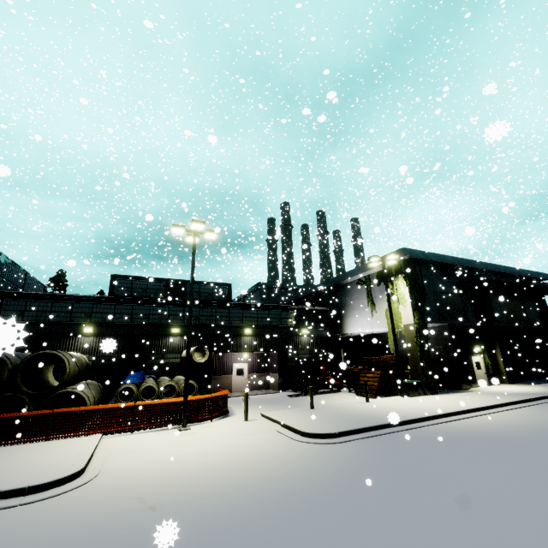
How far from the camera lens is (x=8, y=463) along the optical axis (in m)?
8.49

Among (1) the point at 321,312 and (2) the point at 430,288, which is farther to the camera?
(1) the point at 321,312

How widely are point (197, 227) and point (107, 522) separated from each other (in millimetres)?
11827

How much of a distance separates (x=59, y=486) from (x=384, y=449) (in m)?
9.70

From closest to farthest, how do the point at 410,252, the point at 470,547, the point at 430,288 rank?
the point at 470,547, the point at 410,252, the point at 430,288

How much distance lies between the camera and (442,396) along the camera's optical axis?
1808 cm

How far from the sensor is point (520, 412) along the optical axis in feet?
46.5

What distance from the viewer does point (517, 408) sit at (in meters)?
15.0

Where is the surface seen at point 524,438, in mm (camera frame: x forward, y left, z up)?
(10016, -9155, -6025)

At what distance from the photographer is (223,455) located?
9.36m

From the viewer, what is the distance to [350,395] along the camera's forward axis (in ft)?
69.7

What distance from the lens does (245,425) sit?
13.0 m

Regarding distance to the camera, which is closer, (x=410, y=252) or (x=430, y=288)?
(x=410, y=252)

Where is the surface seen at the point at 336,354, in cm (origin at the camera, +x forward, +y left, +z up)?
(2841, -644, -839)

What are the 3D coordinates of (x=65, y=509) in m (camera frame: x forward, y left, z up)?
(6.25, 4.75, -5.36)

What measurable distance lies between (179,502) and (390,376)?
17.5 meters

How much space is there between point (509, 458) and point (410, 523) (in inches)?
214

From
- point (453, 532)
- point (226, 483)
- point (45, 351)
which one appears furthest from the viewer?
point (45, 351)

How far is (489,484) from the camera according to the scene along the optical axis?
672cm

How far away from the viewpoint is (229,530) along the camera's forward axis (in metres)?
5.25

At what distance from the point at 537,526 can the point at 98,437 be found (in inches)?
531

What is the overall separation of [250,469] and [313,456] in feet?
7.15

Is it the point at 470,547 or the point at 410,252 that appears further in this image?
the point at 410,252
